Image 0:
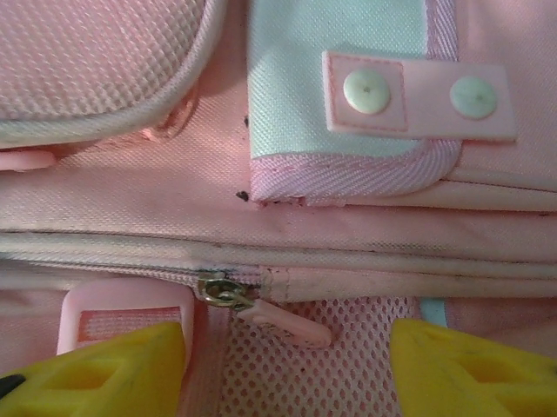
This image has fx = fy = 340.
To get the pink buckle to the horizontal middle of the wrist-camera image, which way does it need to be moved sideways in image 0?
Left.
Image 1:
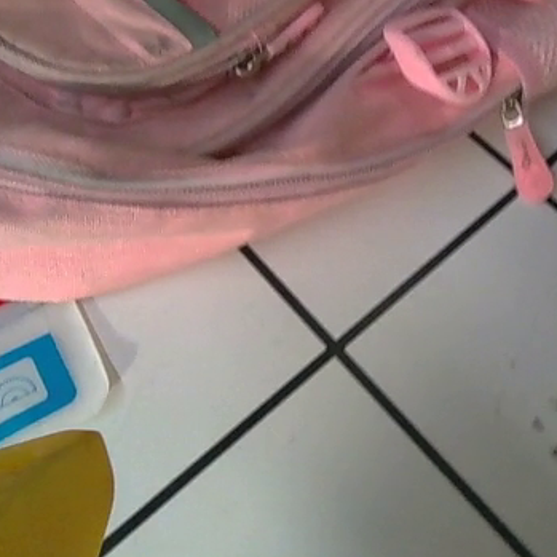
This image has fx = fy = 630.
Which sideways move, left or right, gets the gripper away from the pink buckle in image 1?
Left.
